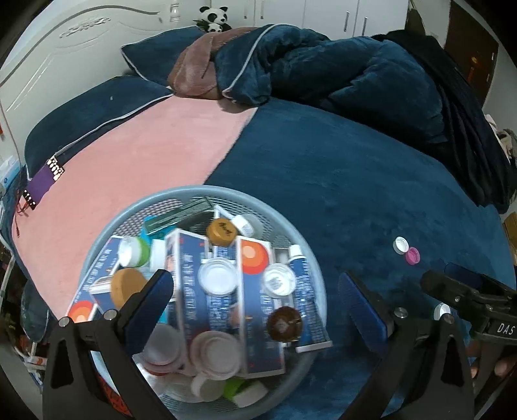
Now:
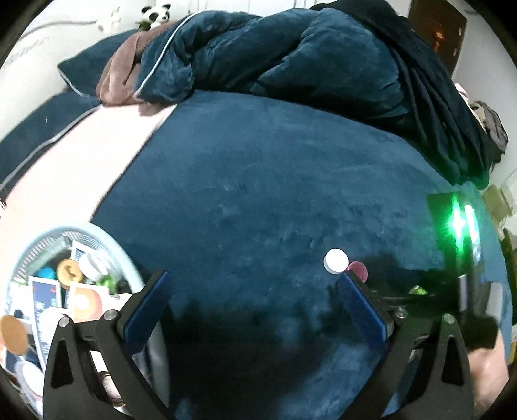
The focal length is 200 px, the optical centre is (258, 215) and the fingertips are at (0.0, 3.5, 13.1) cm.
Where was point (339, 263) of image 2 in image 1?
[403, 246]
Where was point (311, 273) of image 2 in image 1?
[386, 251]
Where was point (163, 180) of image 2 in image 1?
[268, 170]
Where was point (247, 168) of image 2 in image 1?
[336, 172]
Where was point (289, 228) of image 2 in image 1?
[370, 219]
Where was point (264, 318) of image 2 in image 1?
[363, 278]
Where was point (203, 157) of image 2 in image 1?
[298, 157]
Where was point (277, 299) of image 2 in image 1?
[368, 266]
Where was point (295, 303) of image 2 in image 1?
[379, 270]
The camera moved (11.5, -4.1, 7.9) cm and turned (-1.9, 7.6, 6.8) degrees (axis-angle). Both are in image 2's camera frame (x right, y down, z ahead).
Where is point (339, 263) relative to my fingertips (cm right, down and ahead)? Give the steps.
Match in image 1: (403, 246)
Lens distortion: significant, but it mostly cancels in the depth
Corrected for the turn = (403, 246) rotated by (1.9, -7.6, -6.8) degrees = (368, 223)
Disparity in y = 223 − 263 = -40 px
Pixels from centre = 223 − 215 = 8 px
Depth = (focal length × move down − pixels from centre × move ahead) / disparity = (200 × (-4.1) − 8 × 7.9) / (-40) = (-820 − 63.2) / (-40) = -883.2 / (-40) = 22.1 cm
Right of the camera ≈ 9.8 cm
Down from the camera ≈ 5.7 cm
Offset = (right, down, depth) − fingertips = (9.8, 5.7, 22.1) − (0.0, 3.5, 13.1) = (9.8, 2.2, 9.0) cm
Would the fingertips close on that exact spot? no
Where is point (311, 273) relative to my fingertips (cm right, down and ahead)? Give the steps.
Match in image 1: (386, 251)
Lens distortion: significant, but it mostly cancels in the depth
Corrected for the turn = (386, 251) rotated by (1.9, -7.6, -6.8) degrees = (354, 229)
Disparity in y = 229 − 273 = -44 px
Pixels from centre = 229 − 215 = 14 px
Depth = (focal length × move down − pixels from centre × move ahead) / disparity = (200 × (-4.1) − 14 × 7.9) / (-44) = (-820 − 110.6) / (-44) = -930.6 / (-44) = 21.2 cm
Right of the camera ≈ 5.9 cm
Down from the camera ≈ 6.5 cm
Offset = (right, down, depth) − fingertips = (5.9, 6.5, 21.2) − (0.0, 3.5, 13.1) = (5.9, 3.0, 8.1) cm
Would the fingertips close on that exact spot? no
